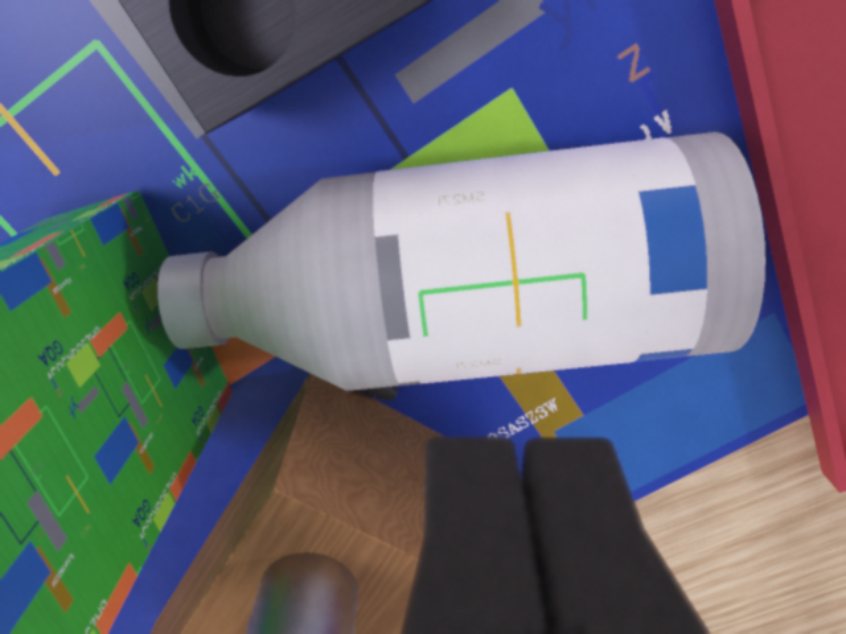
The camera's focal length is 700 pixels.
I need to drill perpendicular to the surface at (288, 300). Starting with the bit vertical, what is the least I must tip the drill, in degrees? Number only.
34
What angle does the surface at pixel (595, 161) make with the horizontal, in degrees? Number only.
72
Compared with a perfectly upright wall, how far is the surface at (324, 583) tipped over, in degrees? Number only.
0
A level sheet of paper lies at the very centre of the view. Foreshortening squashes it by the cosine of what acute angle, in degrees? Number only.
23
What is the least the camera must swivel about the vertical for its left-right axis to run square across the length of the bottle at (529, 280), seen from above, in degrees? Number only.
82
